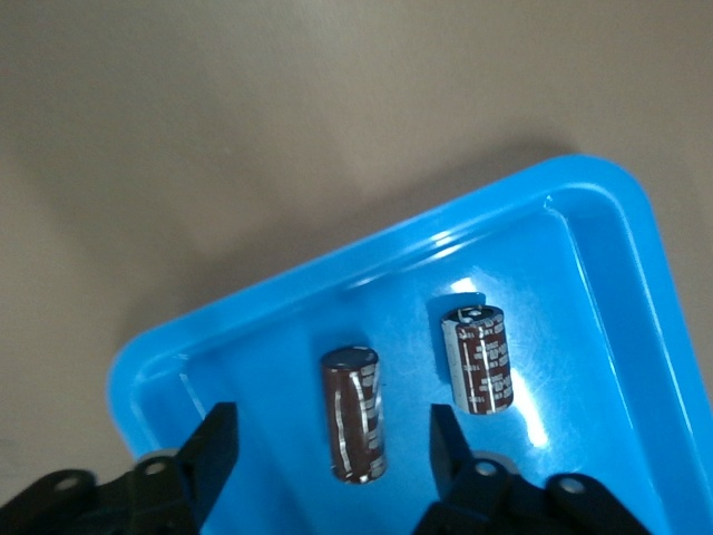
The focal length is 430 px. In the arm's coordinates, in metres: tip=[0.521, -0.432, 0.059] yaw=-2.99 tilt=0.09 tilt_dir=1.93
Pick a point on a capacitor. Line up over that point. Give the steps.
Capacitor: pixel (350, 368)
Going straight down, the gripper lands at: (336, 394)
Error right in the image: about 0.007 m
Error up in the image: about 0.012 m
Image right, in the arm's axes = (cos(yaw), sin(yaw)) = (cos(-2.99), sin(-2.99)) = (-0.989, -0.151)
Image up, in the arm's axes = (-sin(yaw), cos(yaw)) = (0.151, -0.989)
Move = error right * image right + error up * image up = 0.007 * (-0.989, -0.151) + 0.012 * (0.151, -0.989) = (-0.005, -0.013) m
Goal = tip + move = (0.521, -0.432) + (-0.005, -0.013) = (0.516, -0.445) m
Distance to move = sqrt((-0.005)^2 + (-0.013)^2) = 0.014 m
Lined up already (within 0.02 m)? 0.014 < 0.02, so yes
